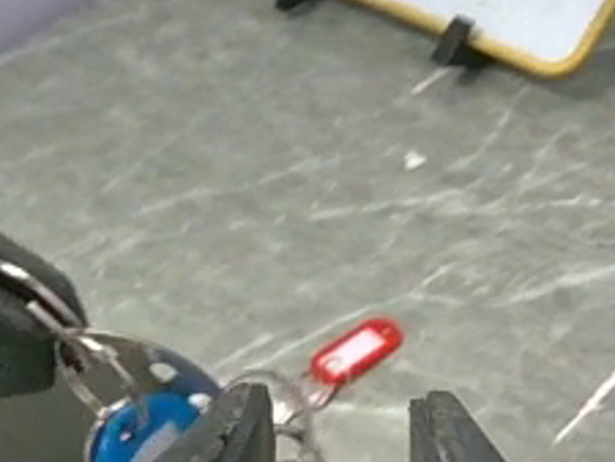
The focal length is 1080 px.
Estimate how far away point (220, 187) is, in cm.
61.2
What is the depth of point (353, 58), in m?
0.685
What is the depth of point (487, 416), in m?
0.473
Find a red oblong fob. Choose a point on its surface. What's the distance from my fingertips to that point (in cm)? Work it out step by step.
Where the fingertips would meet: pixel (359, 401), depth ≈ 14.9 cm
Red oblong fob: pixel (340, 362), depth ≈ 50.1 cm
Ahead = object depth - fingertip depth = 50.1 - 14.9 = 35.2 cm
Right of the fingertips ≈ -1.6 cm
Down from the fingertips ≈ 2.2 cm
Distance = sqrt(ahead^2 + right^2 + down^2) = sqrt(35.2^2 + (-1.6)^2 + 2.2^2) = 35.3 cm
